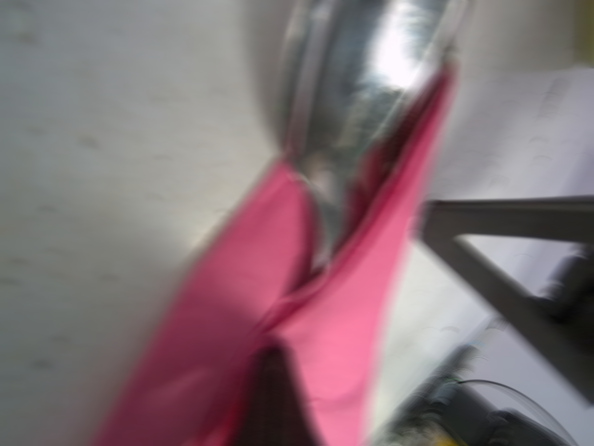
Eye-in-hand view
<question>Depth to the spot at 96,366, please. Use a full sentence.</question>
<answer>The range from the camera to the spot at 96,366 is 5.6 centimetres.</answer>
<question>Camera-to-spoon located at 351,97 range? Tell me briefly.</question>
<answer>The spoon located at 351,97 sits 6.3 centimetres from the camera.</answer>
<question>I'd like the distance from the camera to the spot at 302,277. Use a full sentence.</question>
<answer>The camera is separated from the spot at 302,277 by 8.4 centimetres.</answer>
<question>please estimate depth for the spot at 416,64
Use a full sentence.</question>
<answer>In this image, the depth of the spot at 416,64 is roughly 6.5 centimetres.</answer>
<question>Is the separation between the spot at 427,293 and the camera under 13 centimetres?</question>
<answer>No.</answer>
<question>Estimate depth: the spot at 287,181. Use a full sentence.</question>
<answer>From the lens, the spot at 287,181 is about 6.8 centimetres away.</answer>
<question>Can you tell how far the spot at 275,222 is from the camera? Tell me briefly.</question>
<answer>The spot at 275,222 sits 7.0 centimetres from the camera.</answer>
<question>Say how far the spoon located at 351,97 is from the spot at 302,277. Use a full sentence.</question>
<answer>The estimated distance from the spot at 302,277 to the spoon located at 351,97 is 5.2 centimetres.</answer>
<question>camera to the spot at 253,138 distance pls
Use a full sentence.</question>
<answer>As far as I can tell, the spot at 253,138 is 5.9 centimetres from the camera.</answer>
